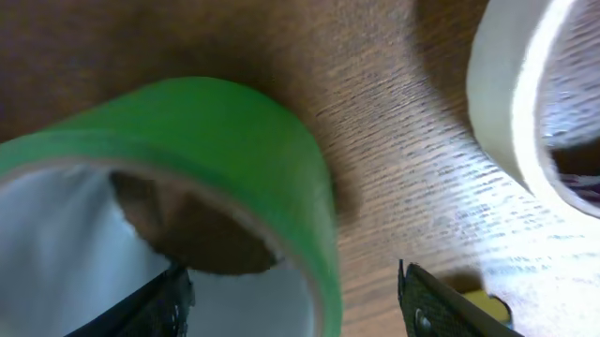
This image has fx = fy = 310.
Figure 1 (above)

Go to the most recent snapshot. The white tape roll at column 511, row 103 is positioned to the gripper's right.
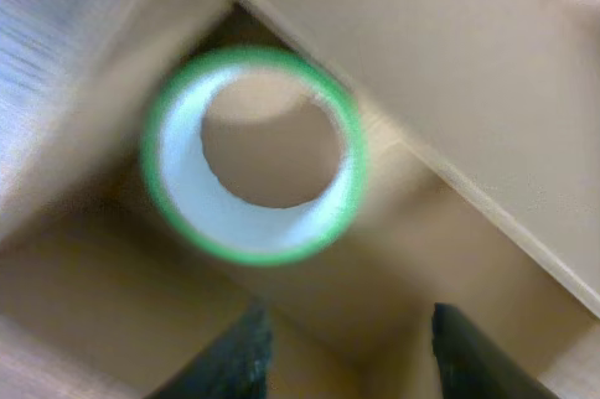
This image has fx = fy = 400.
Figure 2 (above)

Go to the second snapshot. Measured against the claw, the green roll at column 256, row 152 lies left.
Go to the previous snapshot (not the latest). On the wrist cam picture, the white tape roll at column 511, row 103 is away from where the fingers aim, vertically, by 56 millimeters up.
